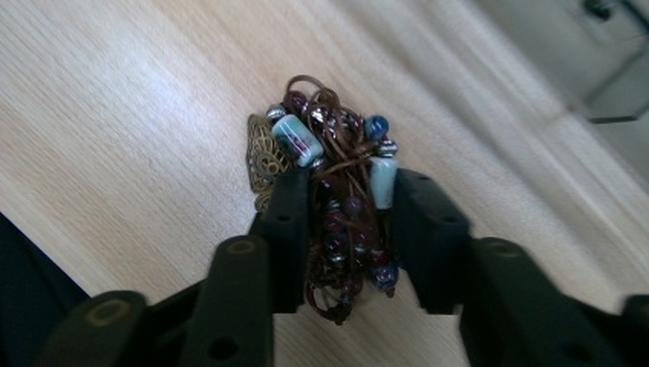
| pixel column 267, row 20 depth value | 11 cm |
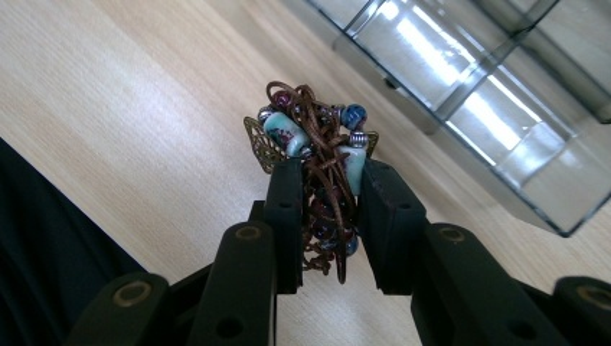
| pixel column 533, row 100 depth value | 16 cm |
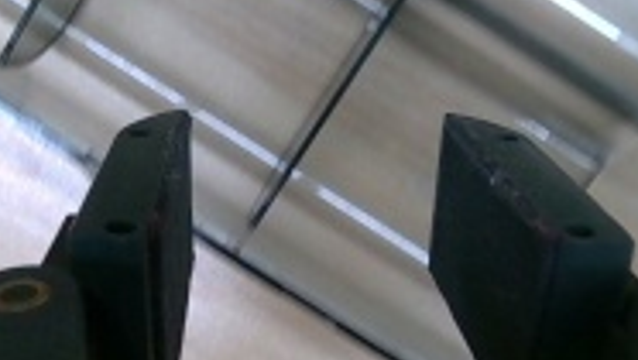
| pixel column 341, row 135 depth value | 17 cm |
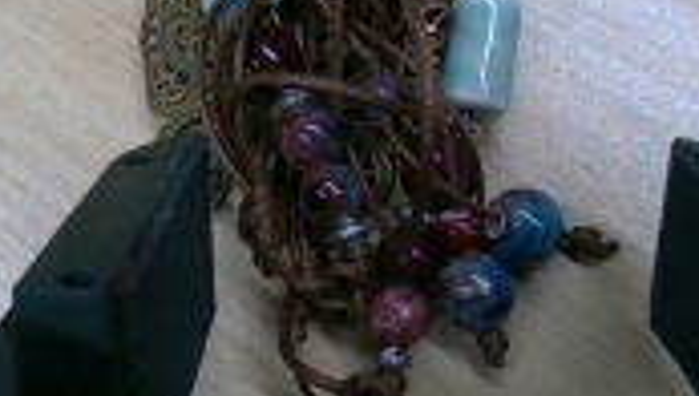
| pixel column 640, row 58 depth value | 12 cm |
